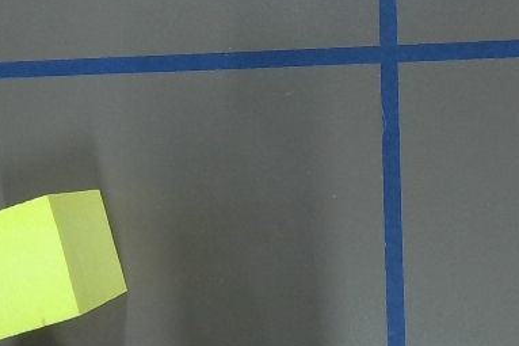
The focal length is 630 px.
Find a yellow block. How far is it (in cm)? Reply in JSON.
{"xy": [34, 263], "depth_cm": 31.3}
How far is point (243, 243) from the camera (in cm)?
36.4
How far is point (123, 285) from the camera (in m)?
0.37
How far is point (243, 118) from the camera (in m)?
0.37
